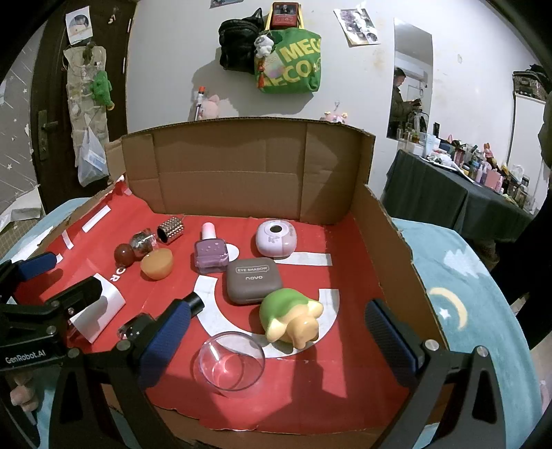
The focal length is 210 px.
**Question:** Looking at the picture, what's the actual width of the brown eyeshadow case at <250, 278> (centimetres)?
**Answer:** 4.7 centimetres

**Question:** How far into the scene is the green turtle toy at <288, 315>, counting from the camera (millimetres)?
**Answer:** 133 millimetres

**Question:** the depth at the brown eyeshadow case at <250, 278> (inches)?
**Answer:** 7.0 inches

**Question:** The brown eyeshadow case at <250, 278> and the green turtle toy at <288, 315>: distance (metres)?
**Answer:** 0.058 metres

